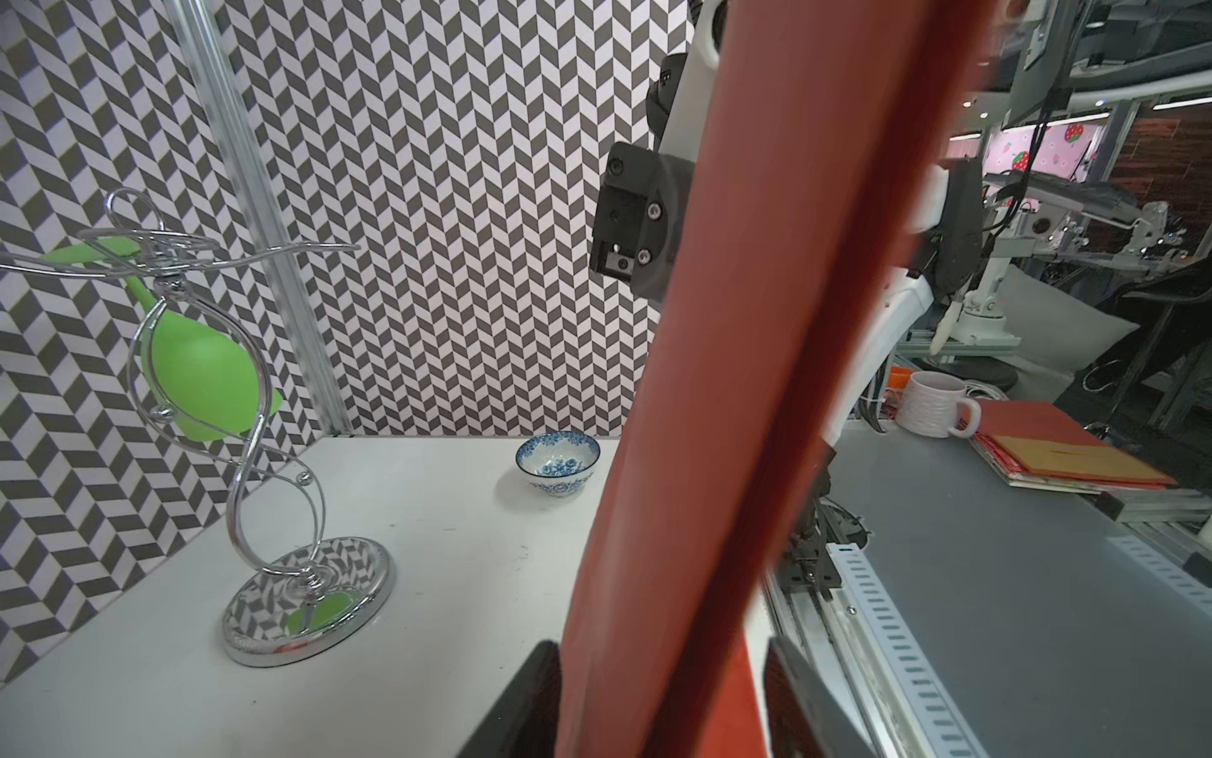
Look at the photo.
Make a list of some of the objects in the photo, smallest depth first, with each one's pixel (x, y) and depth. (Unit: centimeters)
green spatula: [203, 372]; 37.4 cm
blue and white bowl: [557, 464]; 63.2 cm
stack of folders: [1033, 445]; 66.6 cm
white mug: [930, 402]; 71.8 cm

